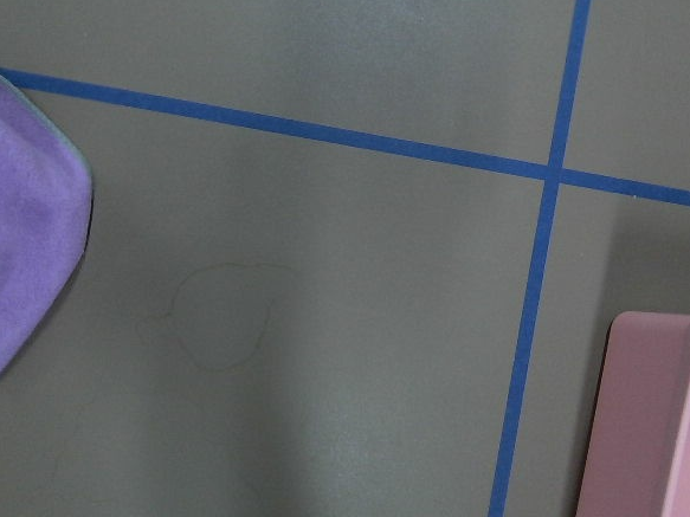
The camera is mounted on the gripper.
In this image, the depth of the spot at 514,157 is roughly 354 mm.
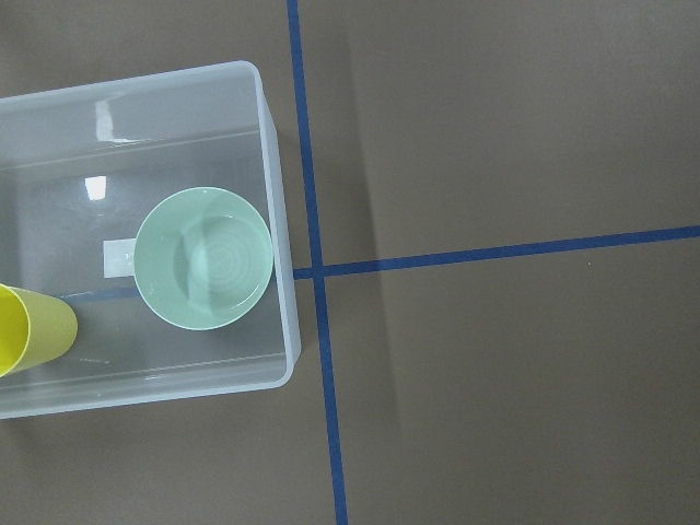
In this image, the depth of the spot at 32,357 is roughly 406 mm.
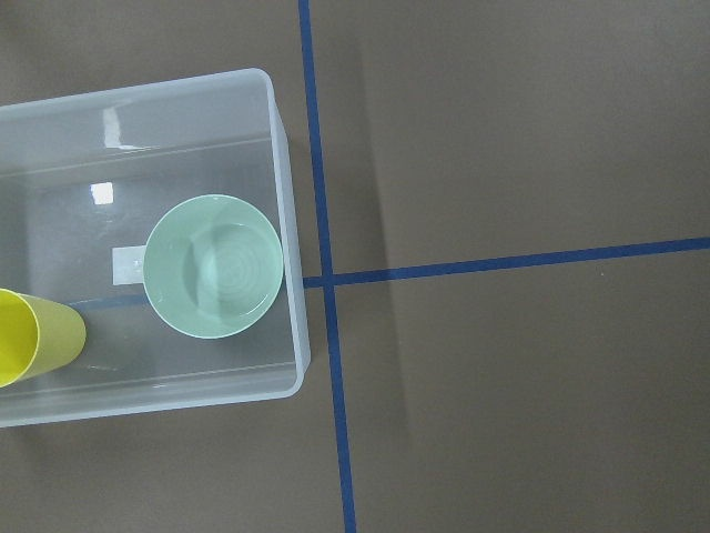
In this image, the depth of the spot at 657,101 is roughly 465 mm.
